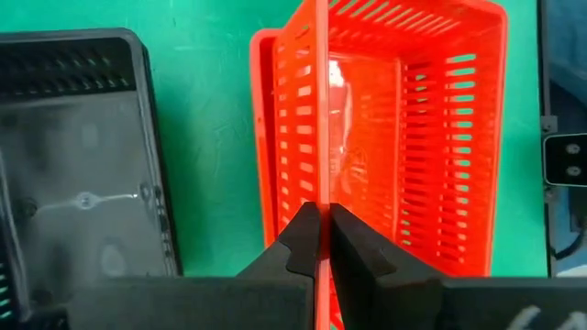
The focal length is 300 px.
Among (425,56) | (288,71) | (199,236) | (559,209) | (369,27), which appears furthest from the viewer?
(559,209)

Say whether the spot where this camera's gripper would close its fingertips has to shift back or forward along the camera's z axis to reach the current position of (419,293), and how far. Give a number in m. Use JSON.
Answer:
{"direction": "back", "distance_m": 0.070}

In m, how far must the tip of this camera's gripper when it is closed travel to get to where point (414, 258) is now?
0.047

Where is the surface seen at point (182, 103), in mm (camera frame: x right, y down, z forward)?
(-72, -41, 190)

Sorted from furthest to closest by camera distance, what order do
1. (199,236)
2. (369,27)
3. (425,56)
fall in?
(199,236)
(425,56)
(369,27)

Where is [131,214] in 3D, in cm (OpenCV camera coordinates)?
(-10.2, 2.9, 18.4)

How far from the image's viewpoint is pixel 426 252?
0.174 m

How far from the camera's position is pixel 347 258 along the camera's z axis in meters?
0.075

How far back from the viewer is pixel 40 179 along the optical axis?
17.2 cm

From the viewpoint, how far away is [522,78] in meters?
0.238

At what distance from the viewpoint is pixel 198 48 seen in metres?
0.192

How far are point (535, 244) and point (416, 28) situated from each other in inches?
8.59

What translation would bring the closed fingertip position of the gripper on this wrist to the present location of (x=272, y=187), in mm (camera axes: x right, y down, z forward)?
(-22, -9, 38)

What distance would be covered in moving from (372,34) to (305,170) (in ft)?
0.284

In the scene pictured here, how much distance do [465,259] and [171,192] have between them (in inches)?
6.84

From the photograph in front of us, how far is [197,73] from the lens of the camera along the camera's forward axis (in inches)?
7.56

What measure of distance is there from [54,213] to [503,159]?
12.53 inches

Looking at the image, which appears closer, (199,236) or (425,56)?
(425,56)

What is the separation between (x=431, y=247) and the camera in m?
0.171

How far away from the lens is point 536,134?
9.57 inches

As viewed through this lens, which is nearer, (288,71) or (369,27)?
(288,71)

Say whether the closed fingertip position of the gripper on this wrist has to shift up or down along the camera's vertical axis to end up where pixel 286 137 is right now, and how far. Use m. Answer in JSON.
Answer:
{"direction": "up", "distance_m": 0.032}

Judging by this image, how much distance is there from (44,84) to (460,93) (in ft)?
0.726

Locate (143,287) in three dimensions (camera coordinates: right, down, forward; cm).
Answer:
(-1.8, 1.4, 3.5)

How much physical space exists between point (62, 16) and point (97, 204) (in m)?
0.113

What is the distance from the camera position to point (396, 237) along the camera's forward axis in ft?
0.627

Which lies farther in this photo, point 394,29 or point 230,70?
point 230,70
